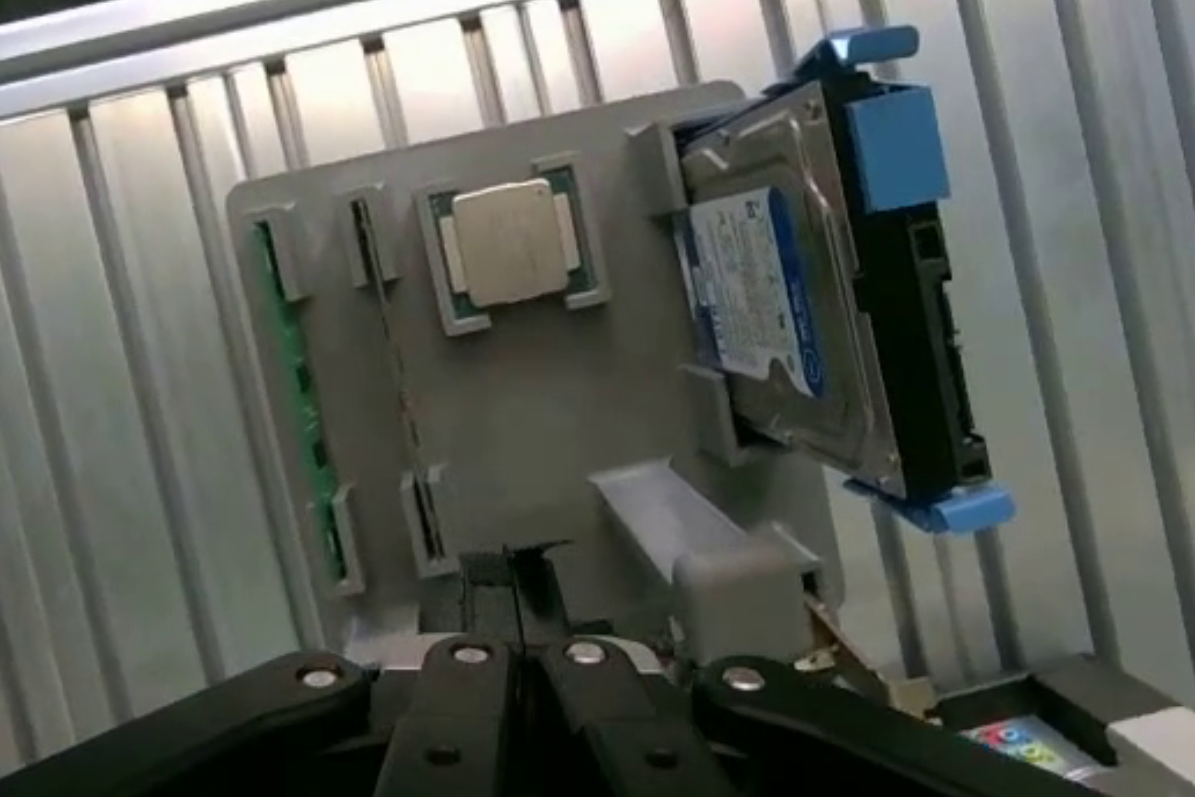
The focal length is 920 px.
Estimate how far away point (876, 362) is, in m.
0.212
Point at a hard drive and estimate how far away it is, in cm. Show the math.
Position in the image: (811, 246)
Edges: (794, 86), (850, 476)
Apparent size = sqrt((850 - 794)^2 + (476 - 86)^2) = 394 px
Actual size ≈ 10.2 cm
Distance from the camera = focal length * actual size / apparent size = 920 * 10.2 / 394 = 23.8 cm
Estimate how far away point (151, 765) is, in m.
0.082
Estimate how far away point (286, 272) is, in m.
0.333
